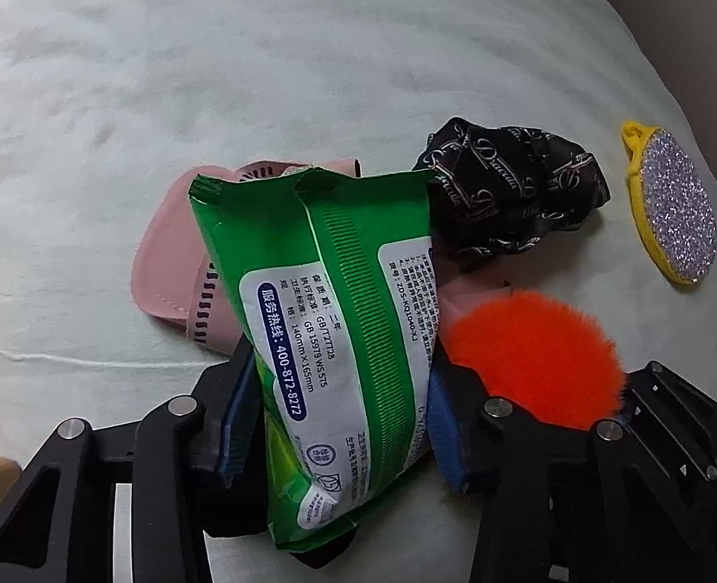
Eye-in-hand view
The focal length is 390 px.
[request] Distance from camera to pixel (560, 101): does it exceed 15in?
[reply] No.
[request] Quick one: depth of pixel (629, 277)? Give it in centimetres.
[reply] I'd say 17.9cm.
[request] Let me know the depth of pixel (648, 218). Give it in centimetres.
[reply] About 17.8cm from the camera.
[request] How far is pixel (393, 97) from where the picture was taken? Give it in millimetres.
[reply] It's roughly 162mm from the lens.
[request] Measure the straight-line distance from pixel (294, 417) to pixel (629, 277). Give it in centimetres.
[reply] approx 19.4cm
